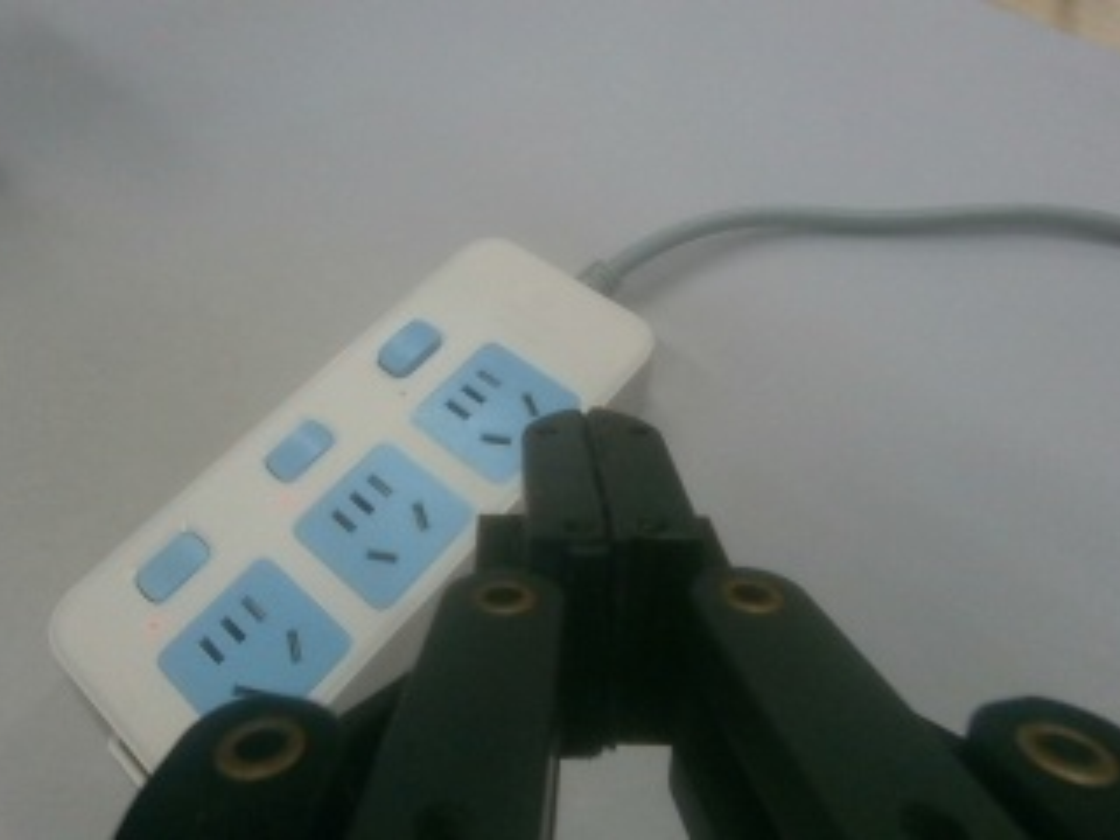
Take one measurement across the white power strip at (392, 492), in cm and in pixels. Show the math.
Real size: about 16.7 cm
Opposite edges: (116, 734), (612, 301)
Size in the image = sqrt((612 - 116)^2 + (734 - 301)^2) = 658 px
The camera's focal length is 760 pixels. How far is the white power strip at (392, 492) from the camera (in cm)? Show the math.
Distance = focal length * real size / size in the image = 760 * 16.7 / 658 = 19.3 cm
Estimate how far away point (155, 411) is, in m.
0.248
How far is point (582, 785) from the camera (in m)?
0.184
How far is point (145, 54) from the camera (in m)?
0.352
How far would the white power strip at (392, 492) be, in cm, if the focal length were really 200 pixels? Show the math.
Distance = focal length * real size / size in the image = 200 * 16.7 / 658 = 5.1 cm
